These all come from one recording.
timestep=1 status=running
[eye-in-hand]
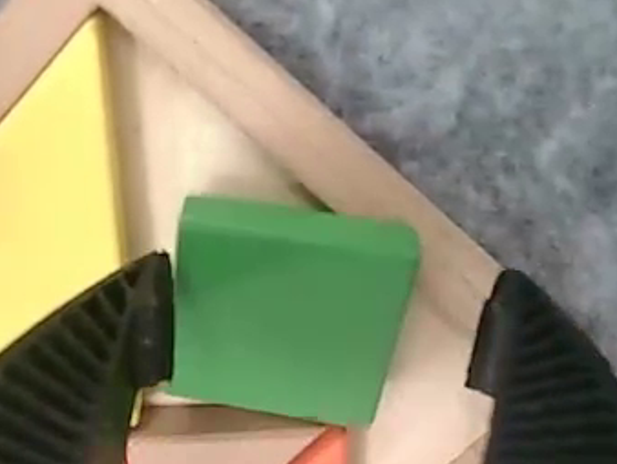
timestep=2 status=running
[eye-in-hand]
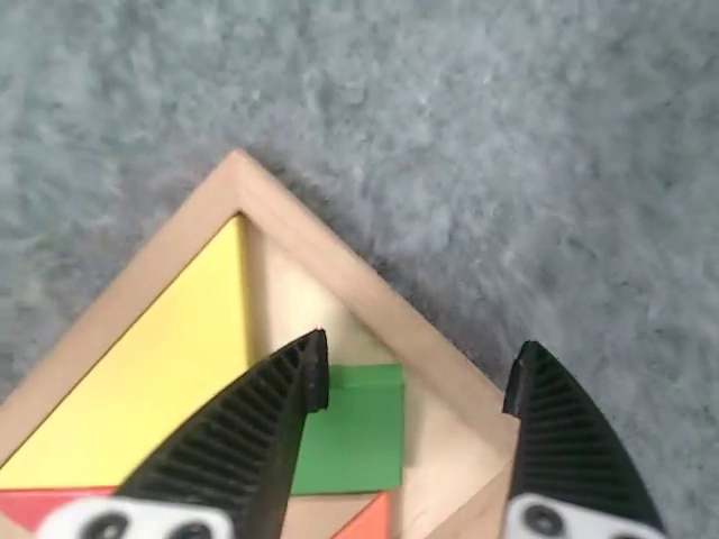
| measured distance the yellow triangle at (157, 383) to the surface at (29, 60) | 8.1 centimetres |
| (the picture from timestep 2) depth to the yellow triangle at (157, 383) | 12.8 centimetres |
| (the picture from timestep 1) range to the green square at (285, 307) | 12.1 centimetres |
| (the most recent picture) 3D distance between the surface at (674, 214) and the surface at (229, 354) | 11.8 centimetres |
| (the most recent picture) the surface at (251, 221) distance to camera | 12.7 centimetres |
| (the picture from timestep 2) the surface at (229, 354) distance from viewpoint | 12.6 centimetres |
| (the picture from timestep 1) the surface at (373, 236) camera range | 11.8 centimetres |
